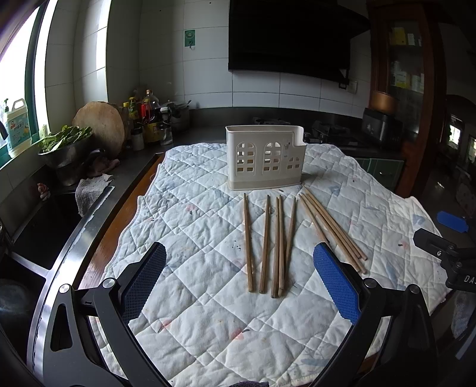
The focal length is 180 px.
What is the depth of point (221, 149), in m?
0.69
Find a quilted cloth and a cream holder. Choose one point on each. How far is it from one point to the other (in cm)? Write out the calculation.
Quilted cloth: at (208, 313), depth ~ 19.5 cm
Cream holder: at (265, 158), depth ~ 40.6 cm
Gap across the image ~ 25.0 cm
Depth gap = 40.6 - 19.5 = 21.1 cm
Distance = sqrt(gap across the image**2 + depth gap**2) = sqrt(25.0**2 + 21.1**2) = 32.7 cm
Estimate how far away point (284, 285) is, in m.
0.23
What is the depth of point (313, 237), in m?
0.30
